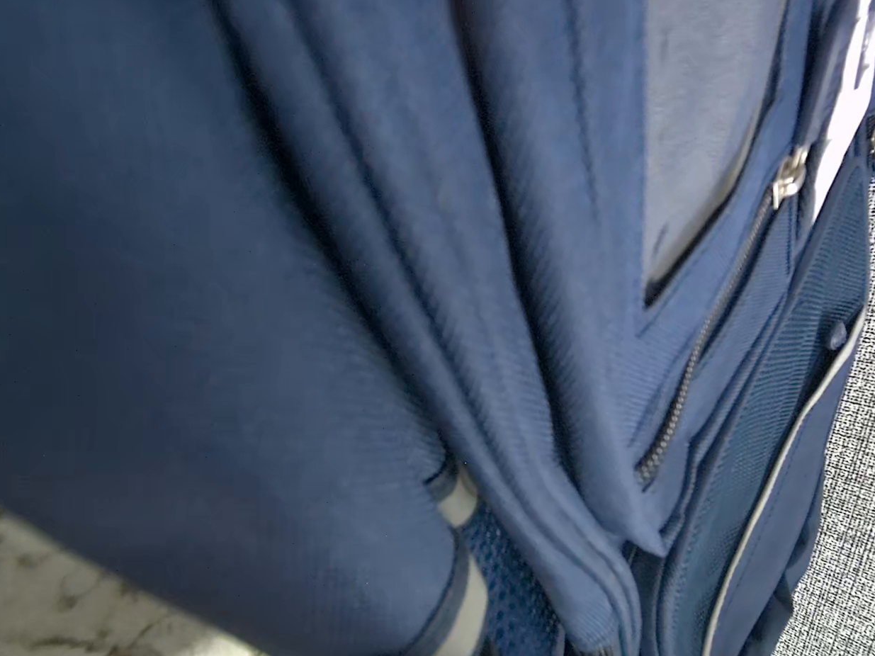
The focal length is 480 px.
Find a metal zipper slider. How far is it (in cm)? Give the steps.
Position in the image: (789, 178)
Edges: (777, 209), (804, 146)
Apparent span = √((804 - 777)² + (209 - 146)²) = 69 px
Real span ≈ 1.7 cm
Distance = focal length × real span / apparent span = 480 × 1.7 / 69 = 11.8 cm
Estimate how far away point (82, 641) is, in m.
0.075
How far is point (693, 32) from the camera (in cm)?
7.9
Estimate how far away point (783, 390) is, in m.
0.154
